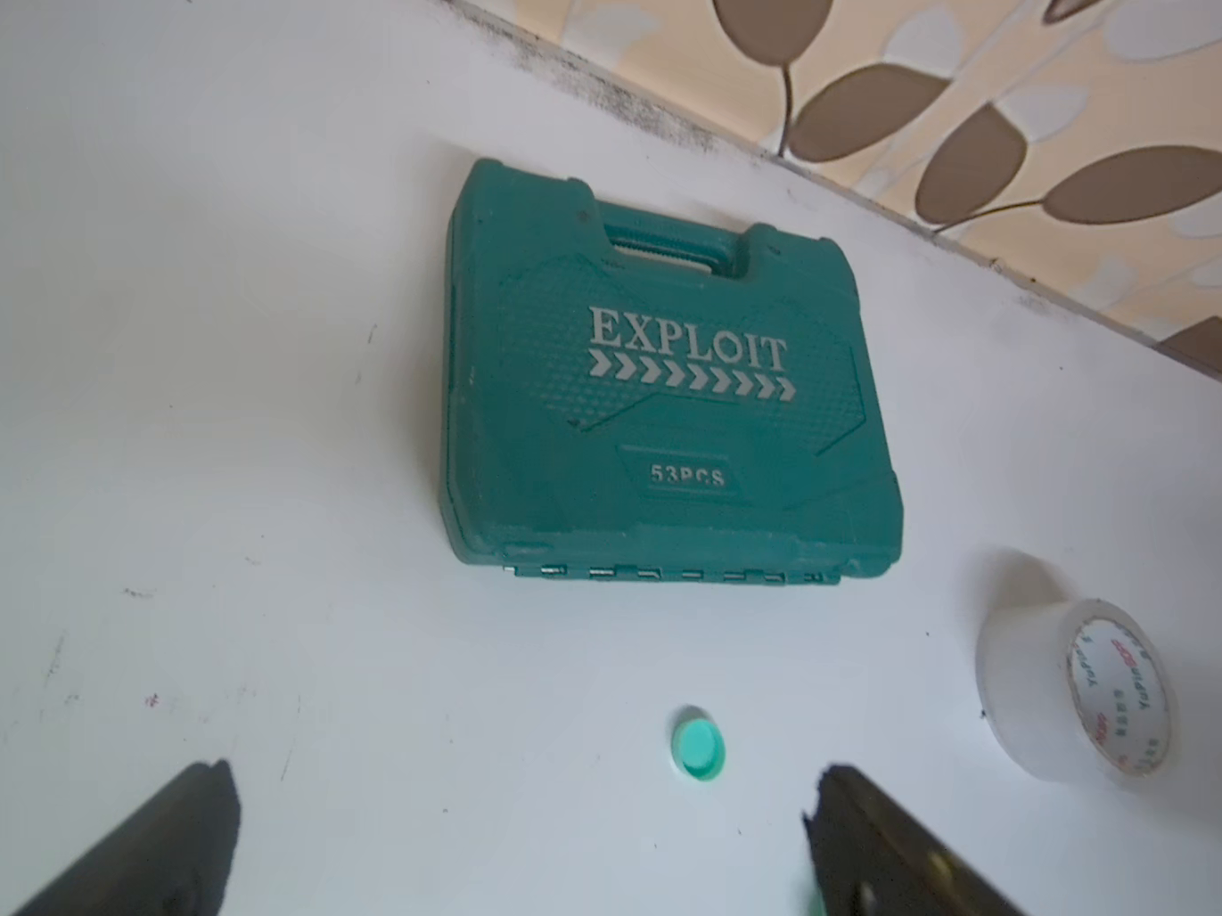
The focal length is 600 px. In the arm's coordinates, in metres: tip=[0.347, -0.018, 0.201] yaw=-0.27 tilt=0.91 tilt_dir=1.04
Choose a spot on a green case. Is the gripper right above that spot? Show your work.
Green case: at (665, 439)
Going straight down, the gripper lands at: (386, 754)
Offset right in the image ≈ 0.113 m
Offset up in the image ≈ 0.129 m
Image right, in the arm's axes = (cos(yaw), sin(yaw)) = (cos(-0.27), sin(-0.27)) = (0.964, -0.267)
Image up, in the arm's axes = (-sin(yaw), cos(yaw)) = (0.267, 0.964)
Move = offset right * image right + offset up * image up = 0.113 * (0.964, -0.267) + 0.129 * (0.267, 0.964) = (0.143, 0.094) m
New position = tip + move = (0.347, -0.018) + (0.143, 0.094) = (0.490, 0.076) m
Distance to move = sqrt(0.143^2 + 0.094^2) = 0.171 m
Lined up (within 0.02 m)? 0.171 >= 0.02, so no
